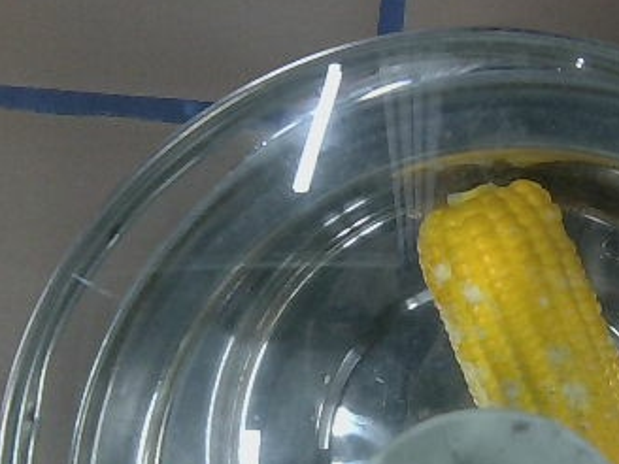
is the camera less than 100 millimeters away from the spot at x=457, y=421
Answer: no
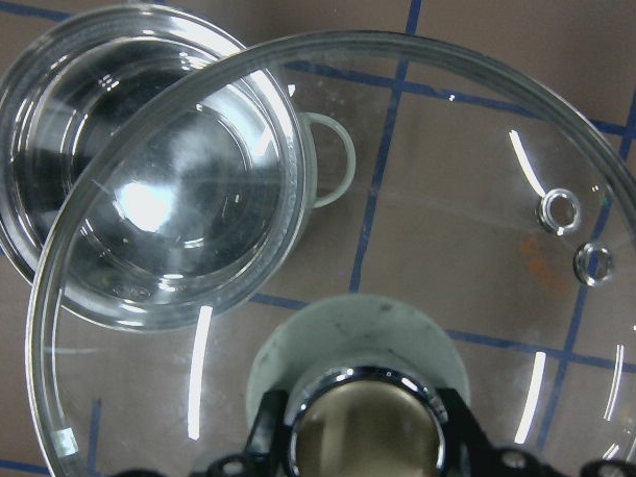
is the camera less than 920 millimeters away from the spot at x=542, y=36
Answer: yes
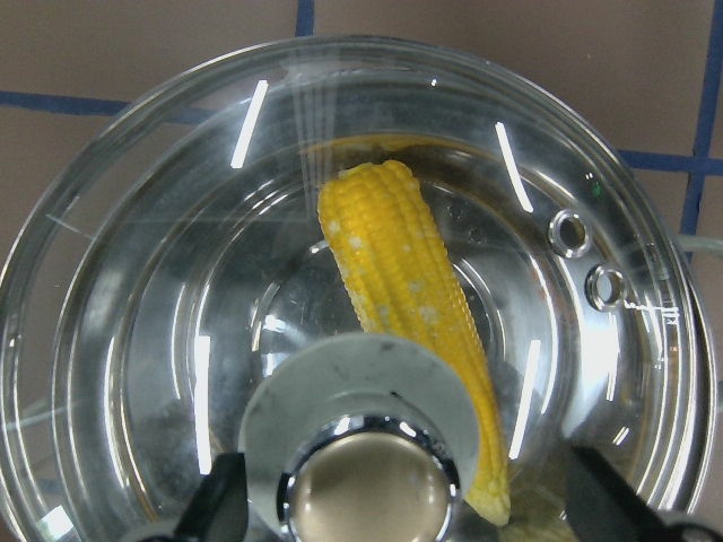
is the camera less than 200 millimeters away from the spot at x=292, y=22
Answer: no
